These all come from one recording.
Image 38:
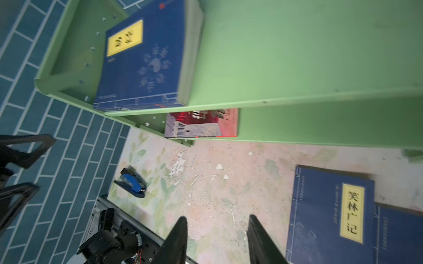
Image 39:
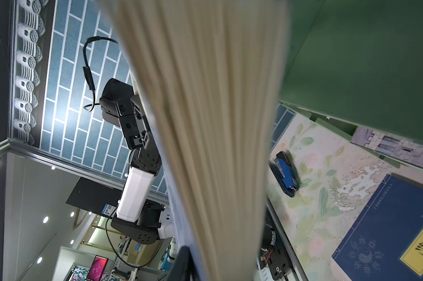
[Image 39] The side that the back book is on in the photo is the right.
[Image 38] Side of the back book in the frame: right.
